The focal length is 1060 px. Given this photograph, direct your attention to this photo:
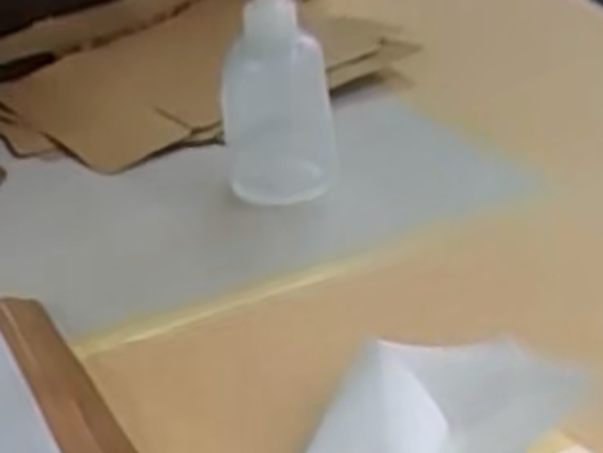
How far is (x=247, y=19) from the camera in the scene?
607 mm

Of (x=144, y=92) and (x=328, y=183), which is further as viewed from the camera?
(x=144, y=92)

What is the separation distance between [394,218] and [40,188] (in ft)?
0.754

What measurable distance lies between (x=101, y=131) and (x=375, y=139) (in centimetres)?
36.7

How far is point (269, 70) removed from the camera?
1.994 feet

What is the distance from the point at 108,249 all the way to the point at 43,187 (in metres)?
0.069

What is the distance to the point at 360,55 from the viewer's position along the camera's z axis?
789mm

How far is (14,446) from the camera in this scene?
429mm

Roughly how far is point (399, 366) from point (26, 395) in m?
0.162

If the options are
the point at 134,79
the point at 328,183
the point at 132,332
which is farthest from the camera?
the point at 134,79

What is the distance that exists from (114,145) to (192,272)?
12.57 inches

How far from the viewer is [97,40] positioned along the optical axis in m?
0.855

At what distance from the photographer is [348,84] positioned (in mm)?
760

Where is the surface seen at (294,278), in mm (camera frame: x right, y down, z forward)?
(-4, 27, 554)

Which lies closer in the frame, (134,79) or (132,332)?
(132,332)

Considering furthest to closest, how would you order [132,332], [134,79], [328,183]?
[134,79]
[328,183]
[132,332]

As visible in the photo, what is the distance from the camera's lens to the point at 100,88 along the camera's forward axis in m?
0.946

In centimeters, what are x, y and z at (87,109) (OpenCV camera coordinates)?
(-19.8, -10.8, 98.6)

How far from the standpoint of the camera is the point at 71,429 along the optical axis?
43.6 centimetres

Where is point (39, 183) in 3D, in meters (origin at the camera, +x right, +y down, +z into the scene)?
(-0.172, -0.028, 0.695)

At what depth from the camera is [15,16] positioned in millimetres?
815

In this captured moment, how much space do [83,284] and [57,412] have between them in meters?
0.229

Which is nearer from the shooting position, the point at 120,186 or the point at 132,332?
the point at 132,332
